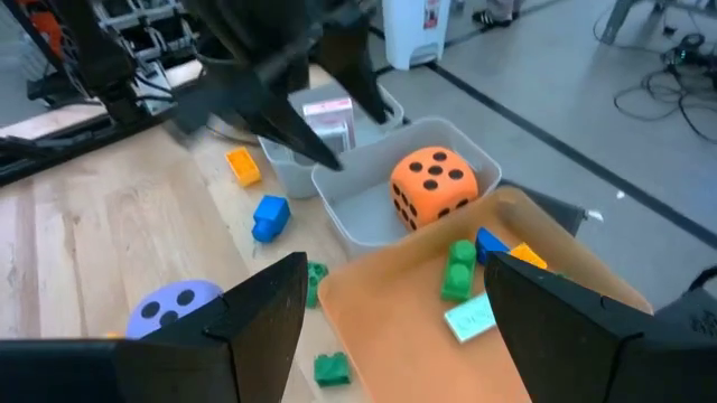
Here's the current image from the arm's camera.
<question>Suppose the teal card at (471, 319) is slid to the right in the camera's view while the gripper stays still. Relative to the gripper, is the teal card at (471, 319) moving away from it or toward it?</question>
<answer>away from it</answer>
<question>Trimming the picture strip by strip from its top, does the teal card at (471, 319) survive longer than the orange foam die at (435, 184)?</question>
<answer>yes</answer>
